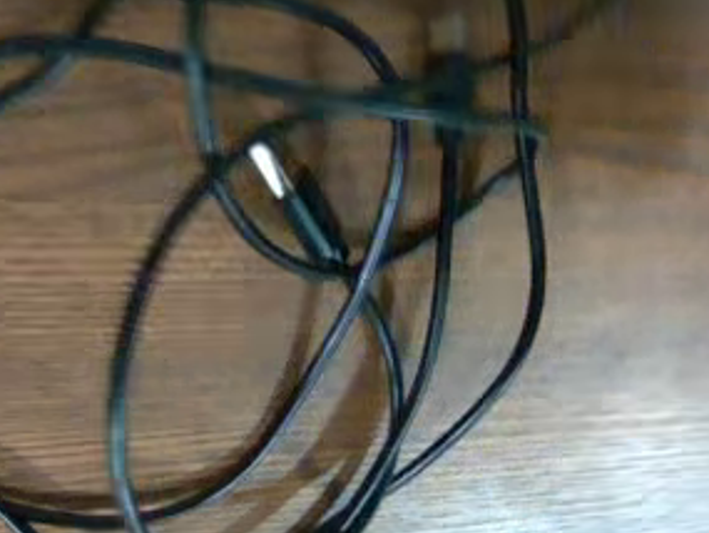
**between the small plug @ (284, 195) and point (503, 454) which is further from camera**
Point (503, 454).

